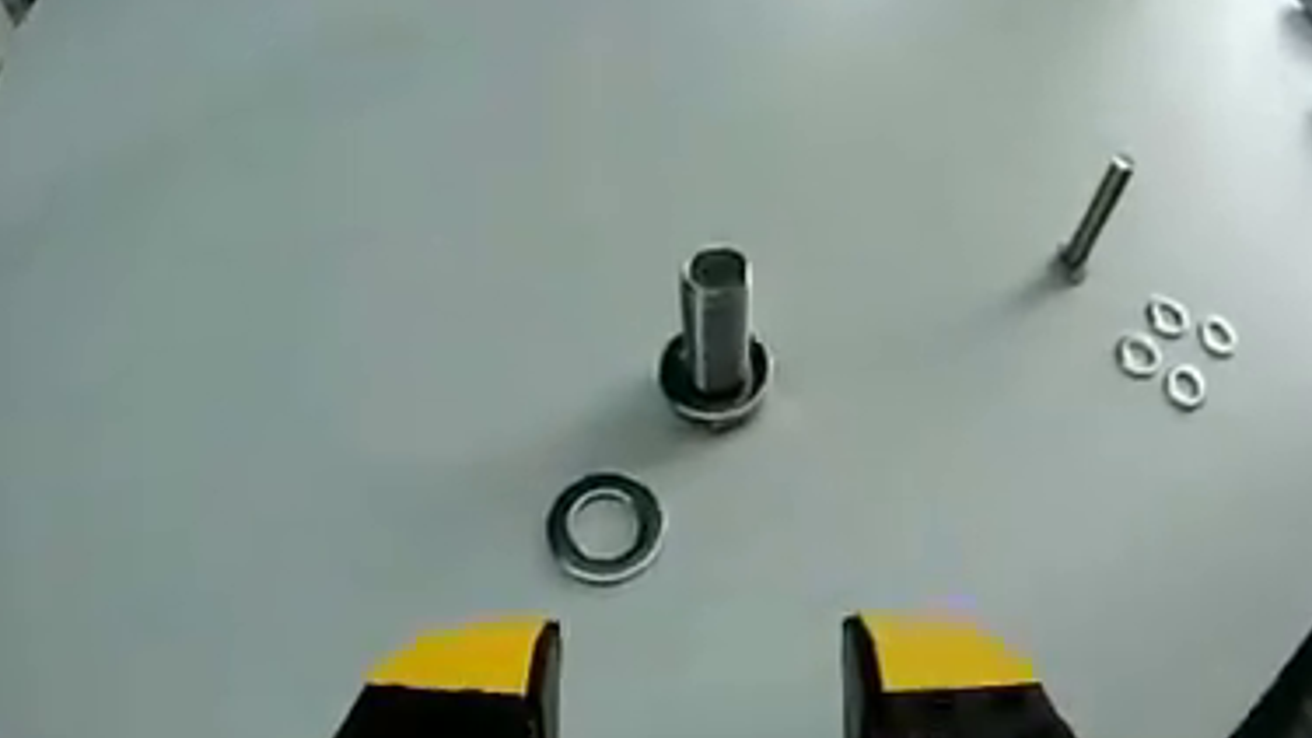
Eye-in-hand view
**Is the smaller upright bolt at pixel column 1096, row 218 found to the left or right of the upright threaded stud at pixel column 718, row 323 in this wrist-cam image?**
right

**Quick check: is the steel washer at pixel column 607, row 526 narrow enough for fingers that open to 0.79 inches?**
no

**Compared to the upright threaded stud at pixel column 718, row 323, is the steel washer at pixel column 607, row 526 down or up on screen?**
down

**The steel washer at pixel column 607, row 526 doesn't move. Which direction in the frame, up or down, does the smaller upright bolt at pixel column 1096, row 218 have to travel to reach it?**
down

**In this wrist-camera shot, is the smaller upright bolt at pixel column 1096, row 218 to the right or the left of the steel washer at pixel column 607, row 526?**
right

